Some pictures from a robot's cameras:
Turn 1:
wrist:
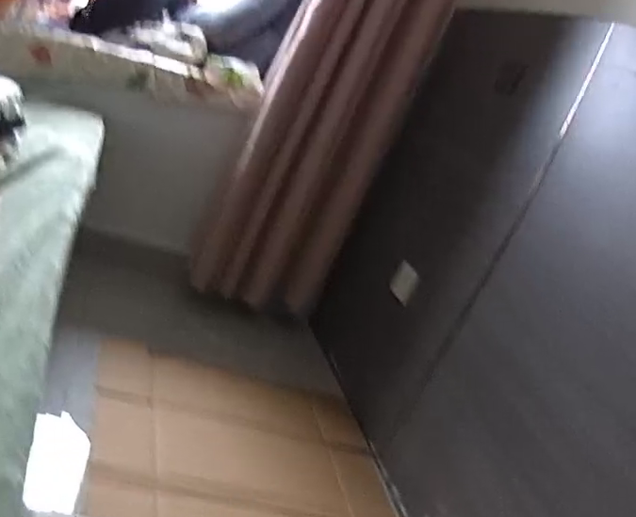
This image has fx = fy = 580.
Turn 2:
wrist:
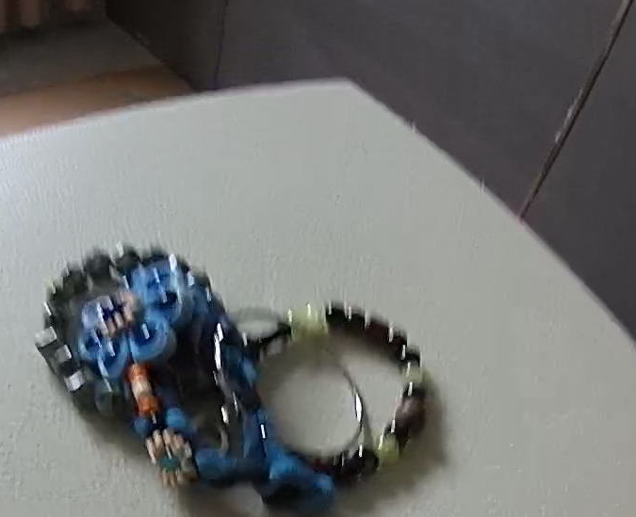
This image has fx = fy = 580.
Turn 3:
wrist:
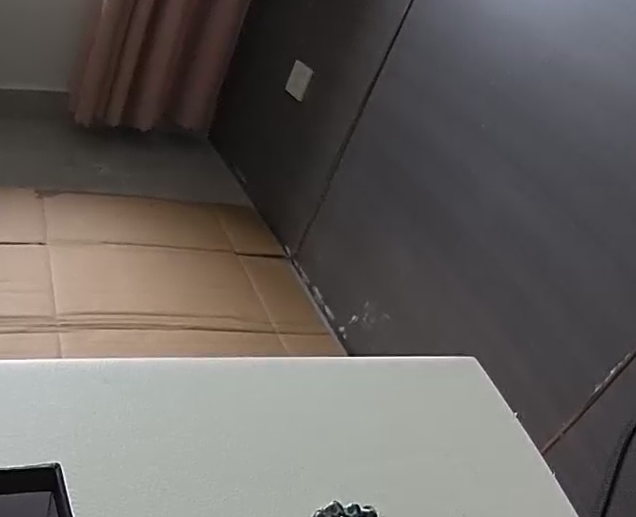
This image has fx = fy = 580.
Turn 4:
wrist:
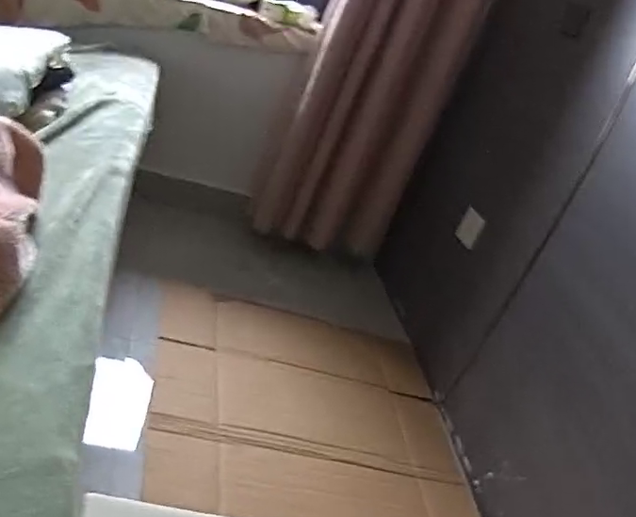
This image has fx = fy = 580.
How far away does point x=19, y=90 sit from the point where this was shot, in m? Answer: 0.68 m.
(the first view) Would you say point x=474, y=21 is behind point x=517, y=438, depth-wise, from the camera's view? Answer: Yep.
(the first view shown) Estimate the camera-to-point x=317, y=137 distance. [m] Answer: 1.63 m.
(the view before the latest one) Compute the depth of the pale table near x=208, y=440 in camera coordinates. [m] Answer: 0.28 m.
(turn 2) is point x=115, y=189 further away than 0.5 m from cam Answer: Nope.
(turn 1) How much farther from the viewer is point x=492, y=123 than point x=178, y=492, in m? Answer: 0.44 m.
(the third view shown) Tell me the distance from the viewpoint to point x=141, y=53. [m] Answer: 1.51 m.
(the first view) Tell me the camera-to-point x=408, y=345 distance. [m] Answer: 1.42 m.
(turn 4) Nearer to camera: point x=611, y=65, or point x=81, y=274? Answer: Point x=81, y=274.
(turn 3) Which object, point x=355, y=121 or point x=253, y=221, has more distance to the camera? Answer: Point x=253, y=221.
